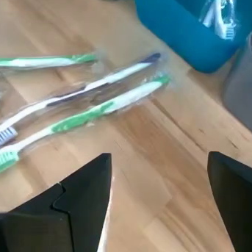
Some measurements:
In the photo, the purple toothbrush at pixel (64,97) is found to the left of the gripper.
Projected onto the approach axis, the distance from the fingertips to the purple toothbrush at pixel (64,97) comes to 11.6 centimetres.
